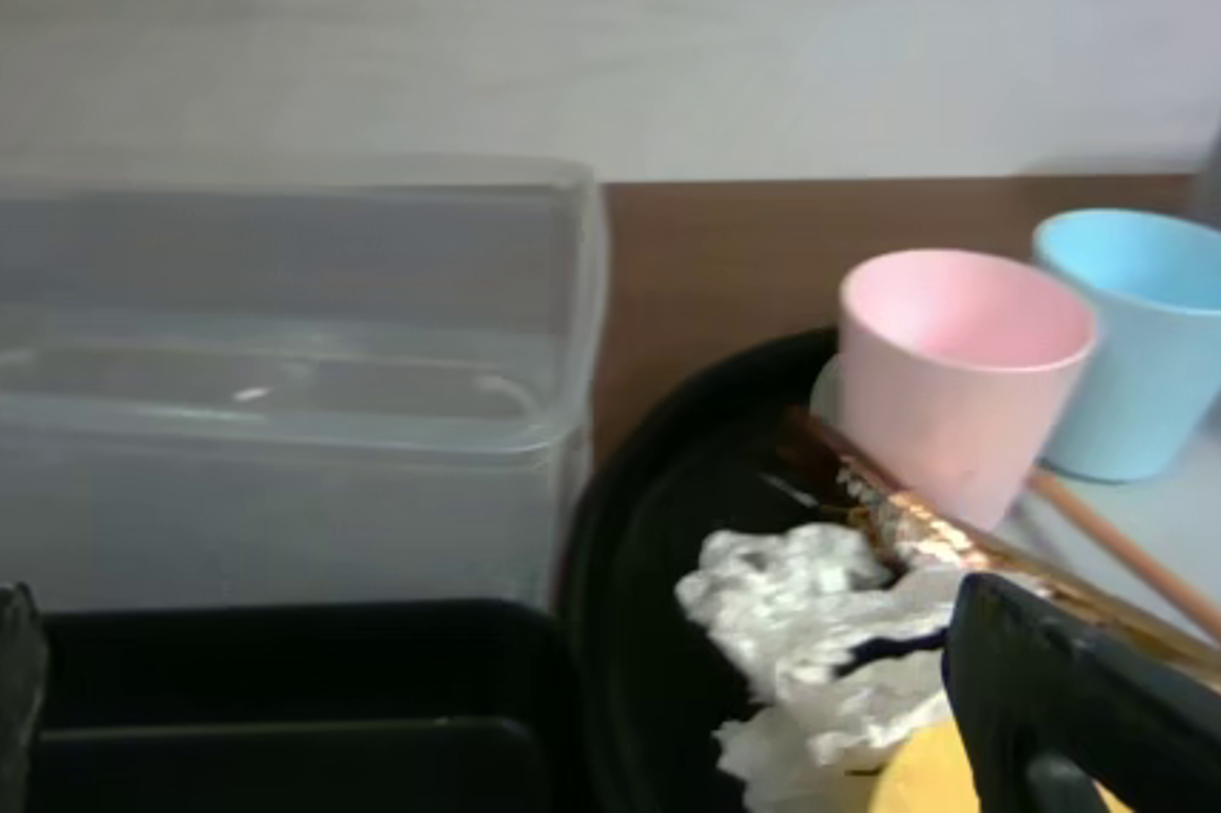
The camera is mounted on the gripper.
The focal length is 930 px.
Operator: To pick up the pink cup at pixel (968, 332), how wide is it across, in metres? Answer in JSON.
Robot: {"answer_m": 0.07}
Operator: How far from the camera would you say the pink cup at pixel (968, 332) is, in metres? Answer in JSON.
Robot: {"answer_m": 0.33}
